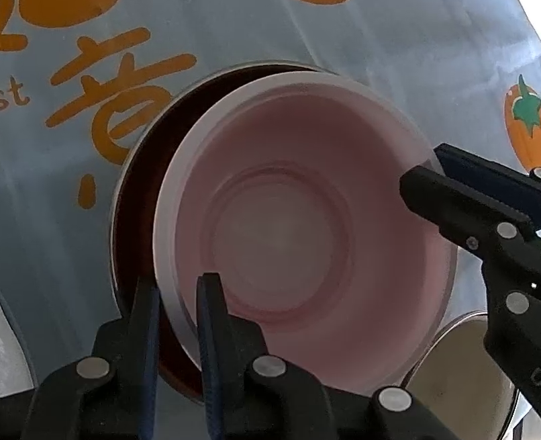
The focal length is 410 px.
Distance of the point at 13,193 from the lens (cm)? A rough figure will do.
16 cm
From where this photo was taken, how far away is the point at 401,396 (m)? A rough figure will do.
0.08 m
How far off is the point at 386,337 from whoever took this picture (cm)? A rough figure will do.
16 cm
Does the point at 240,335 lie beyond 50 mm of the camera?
yes
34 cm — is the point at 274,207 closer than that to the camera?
yes
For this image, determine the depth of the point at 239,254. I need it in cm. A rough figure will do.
17 cm
